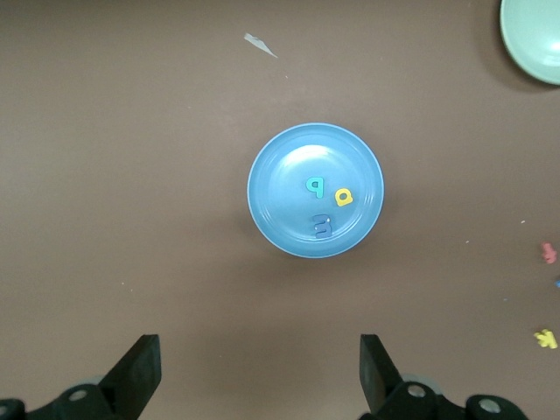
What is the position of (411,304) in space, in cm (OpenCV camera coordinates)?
(20.7, 14.5, 54.3)

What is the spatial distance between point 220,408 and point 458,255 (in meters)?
0.47

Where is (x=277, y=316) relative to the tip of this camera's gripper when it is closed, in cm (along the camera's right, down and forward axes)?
(0.2, 10.5, 38.8)

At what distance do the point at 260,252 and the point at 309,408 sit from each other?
0.29 m

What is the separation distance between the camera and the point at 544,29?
18.18 inches

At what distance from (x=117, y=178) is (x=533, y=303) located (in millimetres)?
684

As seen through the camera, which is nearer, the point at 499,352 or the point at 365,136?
the point at 365,136

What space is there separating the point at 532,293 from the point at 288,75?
0.51m

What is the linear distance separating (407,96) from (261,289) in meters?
0.37

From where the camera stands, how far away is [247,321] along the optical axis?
0.56 m

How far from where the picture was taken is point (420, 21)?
0.47 meters

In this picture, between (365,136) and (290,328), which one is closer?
(365,136)

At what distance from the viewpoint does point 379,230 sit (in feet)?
1.72

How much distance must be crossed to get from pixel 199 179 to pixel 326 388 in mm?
405

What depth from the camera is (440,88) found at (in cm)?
48.5

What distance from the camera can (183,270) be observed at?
0.54 m

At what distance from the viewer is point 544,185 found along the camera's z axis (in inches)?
19.87

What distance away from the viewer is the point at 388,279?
1.761 ft

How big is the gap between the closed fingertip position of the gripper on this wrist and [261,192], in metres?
0.35

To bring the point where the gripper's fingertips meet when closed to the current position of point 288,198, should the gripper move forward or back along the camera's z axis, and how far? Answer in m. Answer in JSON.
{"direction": "forward", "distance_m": 0.347}

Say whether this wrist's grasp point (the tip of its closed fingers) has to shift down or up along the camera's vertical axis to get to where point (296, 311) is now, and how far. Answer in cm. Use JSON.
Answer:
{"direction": "down", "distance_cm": 9.7}

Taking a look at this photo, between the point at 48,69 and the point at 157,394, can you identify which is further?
the point at 157,394

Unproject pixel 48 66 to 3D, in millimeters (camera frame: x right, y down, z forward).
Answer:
(-344, -217, 493)

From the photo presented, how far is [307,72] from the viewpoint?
19.12 inches

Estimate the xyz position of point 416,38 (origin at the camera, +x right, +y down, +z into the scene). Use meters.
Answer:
(0.189, -0.248, 0.474)
